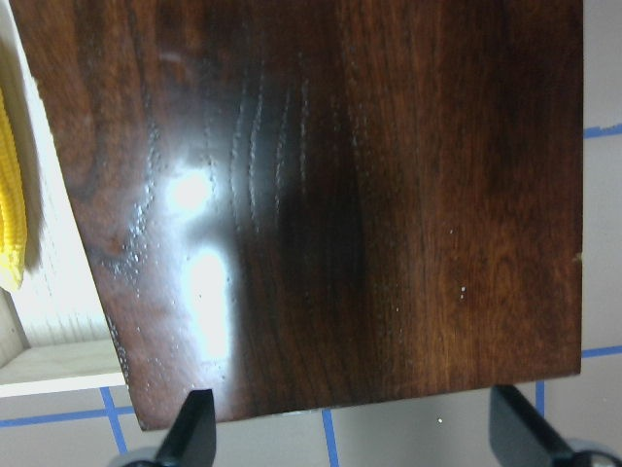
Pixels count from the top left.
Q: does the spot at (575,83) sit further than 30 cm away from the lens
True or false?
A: False.
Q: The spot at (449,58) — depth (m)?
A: Around 0.210 m.
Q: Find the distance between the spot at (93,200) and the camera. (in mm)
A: Around 227 mm.
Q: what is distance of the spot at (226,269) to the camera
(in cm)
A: Around 23.8 cm.
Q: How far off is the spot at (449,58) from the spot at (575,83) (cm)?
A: Around 6.2 cm.
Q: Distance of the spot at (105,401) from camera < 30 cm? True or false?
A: False.
